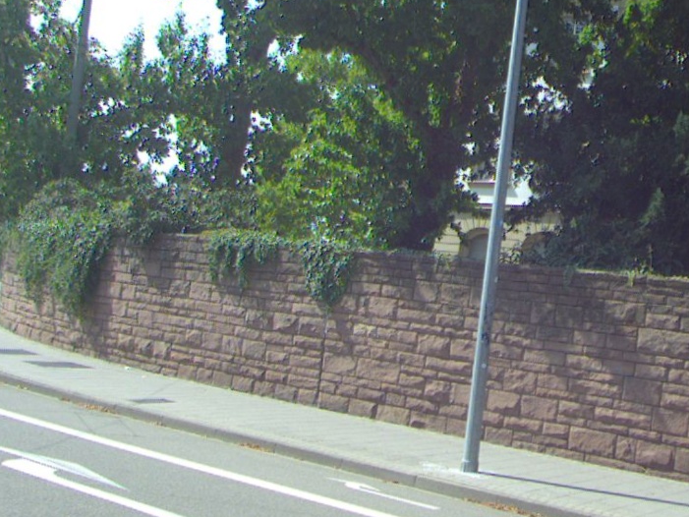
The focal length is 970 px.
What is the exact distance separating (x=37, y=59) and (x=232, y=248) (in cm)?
2281

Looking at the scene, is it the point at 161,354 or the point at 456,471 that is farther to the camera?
the point at 161,354

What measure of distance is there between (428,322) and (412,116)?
15.5 ft

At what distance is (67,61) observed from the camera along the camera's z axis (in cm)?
3520

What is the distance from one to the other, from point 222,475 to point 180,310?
28.7 ft

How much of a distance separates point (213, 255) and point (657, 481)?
8.59 meters

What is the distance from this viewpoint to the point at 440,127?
17.3m

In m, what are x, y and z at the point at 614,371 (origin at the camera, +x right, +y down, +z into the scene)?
(3.39, 1.35, 11.77)

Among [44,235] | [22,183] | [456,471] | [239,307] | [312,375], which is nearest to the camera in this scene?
[456,471]

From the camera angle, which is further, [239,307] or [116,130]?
[116,130]

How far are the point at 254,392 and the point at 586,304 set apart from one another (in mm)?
5992

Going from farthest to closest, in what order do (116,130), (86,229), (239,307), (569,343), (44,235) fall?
(116,130), (44,235), (86,229), (239,307), (569,343)

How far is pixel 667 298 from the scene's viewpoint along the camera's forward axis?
11.4 m

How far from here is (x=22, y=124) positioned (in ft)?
99.1

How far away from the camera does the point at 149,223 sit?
17844 millimetres

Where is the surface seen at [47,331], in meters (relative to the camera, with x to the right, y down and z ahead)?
(-6.15, 1.52, 21.45)

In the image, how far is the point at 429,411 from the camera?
13570mm

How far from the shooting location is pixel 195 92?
3152 centimetres

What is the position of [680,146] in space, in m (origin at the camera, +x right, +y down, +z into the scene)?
(4.65, -1.50, 13.06)

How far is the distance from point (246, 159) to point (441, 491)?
24.6 metres

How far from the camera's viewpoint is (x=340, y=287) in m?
14.8

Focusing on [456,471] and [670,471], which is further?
[670,471]

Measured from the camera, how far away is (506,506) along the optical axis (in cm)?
904
